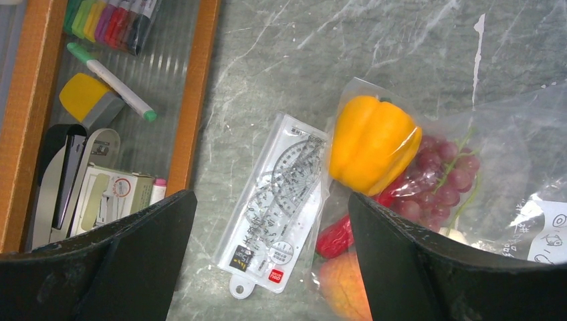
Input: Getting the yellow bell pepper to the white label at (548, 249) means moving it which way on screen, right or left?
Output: right
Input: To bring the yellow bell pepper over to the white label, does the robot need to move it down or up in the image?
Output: down
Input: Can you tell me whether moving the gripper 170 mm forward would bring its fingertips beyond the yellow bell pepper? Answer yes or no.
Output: yes
